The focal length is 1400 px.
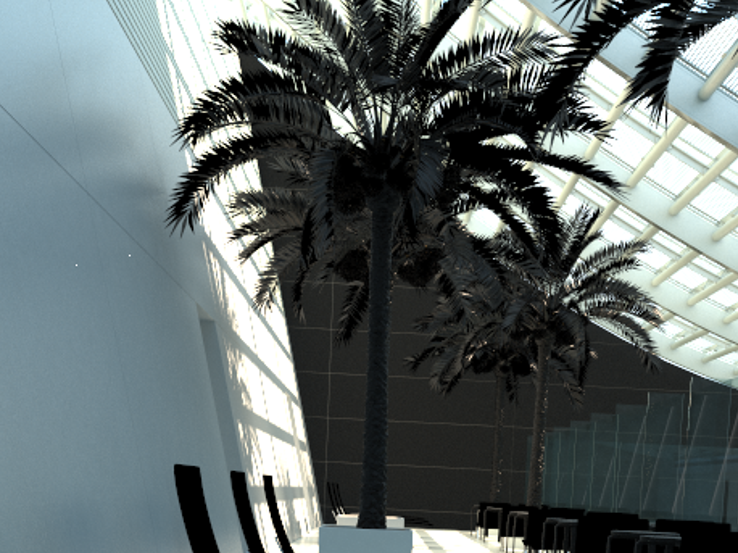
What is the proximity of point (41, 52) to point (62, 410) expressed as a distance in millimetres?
3090

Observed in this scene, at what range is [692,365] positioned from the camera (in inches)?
1560

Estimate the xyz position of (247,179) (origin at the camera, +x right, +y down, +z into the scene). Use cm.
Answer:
(-278, -210, 3417)

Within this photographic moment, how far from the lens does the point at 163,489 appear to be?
11.9 m

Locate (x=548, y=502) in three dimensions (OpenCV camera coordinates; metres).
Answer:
(4.41, 5.38, 34.33)

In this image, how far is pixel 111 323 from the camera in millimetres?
11165

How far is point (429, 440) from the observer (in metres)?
39.9

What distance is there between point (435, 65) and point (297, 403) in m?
22.7

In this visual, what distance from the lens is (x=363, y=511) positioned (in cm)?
1527

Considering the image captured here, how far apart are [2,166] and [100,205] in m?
3.28

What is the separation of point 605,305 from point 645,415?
5.08 meters

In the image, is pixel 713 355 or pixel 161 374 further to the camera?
pixel 713 355

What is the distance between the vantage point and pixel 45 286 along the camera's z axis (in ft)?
29.6

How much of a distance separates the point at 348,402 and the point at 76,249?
29994mm

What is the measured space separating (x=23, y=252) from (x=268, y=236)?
538 inches

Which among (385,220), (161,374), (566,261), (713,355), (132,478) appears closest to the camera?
(132,478)

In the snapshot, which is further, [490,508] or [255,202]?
[490,508]

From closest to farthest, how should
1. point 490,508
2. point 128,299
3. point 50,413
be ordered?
point 50,413 < point 128,299 < point 490,508

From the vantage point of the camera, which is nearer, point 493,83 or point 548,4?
point 493,83

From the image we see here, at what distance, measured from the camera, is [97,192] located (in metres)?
11.8

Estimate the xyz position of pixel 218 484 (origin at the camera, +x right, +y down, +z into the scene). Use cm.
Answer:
(-172, 230, 1599)

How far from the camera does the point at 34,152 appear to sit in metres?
9.63

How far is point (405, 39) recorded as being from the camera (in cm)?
1543
